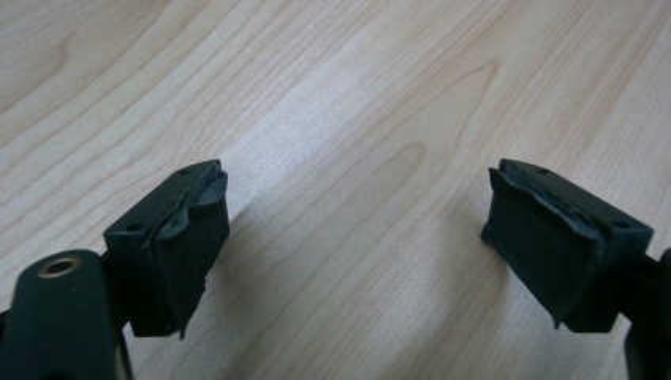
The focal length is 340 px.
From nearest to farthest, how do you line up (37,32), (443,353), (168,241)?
1. (168,241)
2. (443,353)
3. (37,32)

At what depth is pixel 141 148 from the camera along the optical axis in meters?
0.113

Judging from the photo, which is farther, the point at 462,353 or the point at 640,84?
the point at 640,84

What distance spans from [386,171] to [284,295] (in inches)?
1.92

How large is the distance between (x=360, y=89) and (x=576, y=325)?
9.3cm

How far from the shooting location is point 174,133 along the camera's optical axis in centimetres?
11.5

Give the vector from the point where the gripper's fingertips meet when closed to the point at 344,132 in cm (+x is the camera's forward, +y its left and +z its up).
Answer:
(0.4, 0.7, 2.1)

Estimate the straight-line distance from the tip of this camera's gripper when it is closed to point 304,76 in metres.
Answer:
0.050

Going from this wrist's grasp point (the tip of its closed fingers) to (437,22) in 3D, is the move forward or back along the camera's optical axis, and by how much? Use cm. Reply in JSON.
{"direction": "forward", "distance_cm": 2.6}

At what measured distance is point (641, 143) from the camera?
0.115m

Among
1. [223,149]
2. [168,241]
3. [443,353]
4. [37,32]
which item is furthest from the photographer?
[37,32]

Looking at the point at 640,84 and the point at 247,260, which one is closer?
the point at 247,260

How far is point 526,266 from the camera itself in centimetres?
7.9

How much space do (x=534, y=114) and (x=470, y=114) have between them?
0.074 ft

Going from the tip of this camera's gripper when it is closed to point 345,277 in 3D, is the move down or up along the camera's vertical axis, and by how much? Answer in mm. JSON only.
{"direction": "down", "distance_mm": 22}

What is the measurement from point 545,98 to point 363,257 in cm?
8.8

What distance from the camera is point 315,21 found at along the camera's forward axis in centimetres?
13.7

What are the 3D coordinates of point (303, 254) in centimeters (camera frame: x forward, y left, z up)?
(9.8, 0.9, -1.8)

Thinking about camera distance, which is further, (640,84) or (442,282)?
(640,84)

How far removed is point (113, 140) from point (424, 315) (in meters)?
0.113

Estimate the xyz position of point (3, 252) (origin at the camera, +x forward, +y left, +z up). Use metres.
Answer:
(0.098, 0.095, -0.018)

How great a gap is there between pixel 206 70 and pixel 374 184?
0.249 feet

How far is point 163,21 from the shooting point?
13.7 centimetres

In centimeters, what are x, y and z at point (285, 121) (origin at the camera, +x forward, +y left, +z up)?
(11.7, 1.7, 2.4)

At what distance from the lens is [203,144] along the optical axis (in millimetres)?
113

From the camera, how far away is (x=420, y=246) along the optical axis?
100 mm

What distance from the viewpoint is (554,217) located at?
68 millimetres
